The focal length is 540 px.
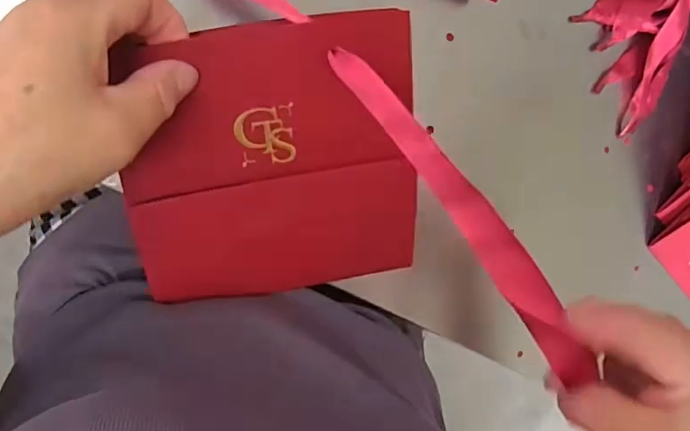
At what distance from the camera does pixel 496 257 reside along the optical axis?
0.221 m

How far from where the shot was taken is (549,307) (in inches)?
8.42

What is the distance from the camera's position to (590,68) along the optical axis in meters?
0.327

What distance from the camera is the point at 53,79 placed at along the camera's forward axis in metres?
0.154

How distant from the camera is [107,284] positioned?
279 mm

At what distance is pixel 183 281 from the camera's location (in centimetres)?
26.1

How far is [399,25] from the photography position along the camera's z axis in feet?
0.767

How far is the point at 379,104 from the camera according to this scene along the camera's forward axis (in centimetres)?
22.1

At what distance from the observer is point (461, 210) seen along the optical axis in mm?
220
